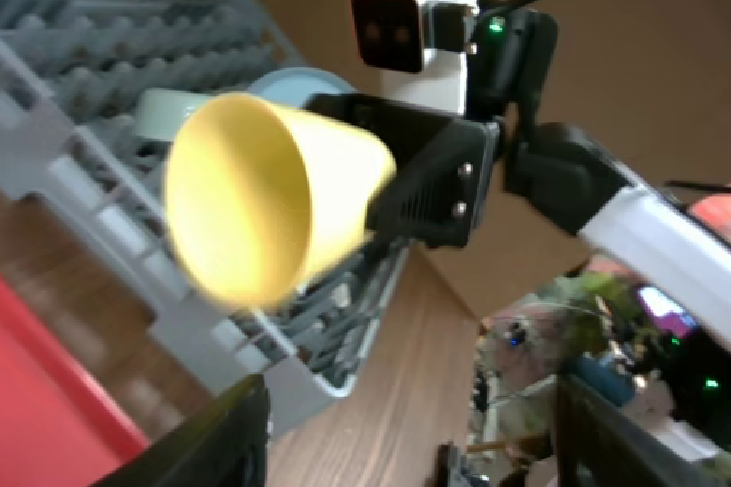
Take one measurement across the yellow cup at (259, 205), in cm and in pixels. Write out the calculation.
Real span ~ 7.5 cm
Opposite edges: (165, 174), (363, 240)
Span in pixels = sqrt((363 - 165)**2 + (240 - 174)**2) = 209 px
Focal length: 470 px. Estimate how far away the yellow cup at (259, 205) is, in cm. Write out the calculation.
Depth = focal length * real span / span in pixels = 470 * 7.5 / 209 = 16.9 cm
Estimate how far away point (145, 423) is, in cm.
38.4
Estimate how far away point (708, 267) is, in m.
0.33
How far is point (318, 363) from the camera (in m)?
0.51
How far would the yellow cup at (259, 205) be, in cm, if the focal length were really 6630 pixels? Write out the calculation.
Depth = focal length * real span / span in pixels = 6630 * 7.5 / 209 = 237.9 cm
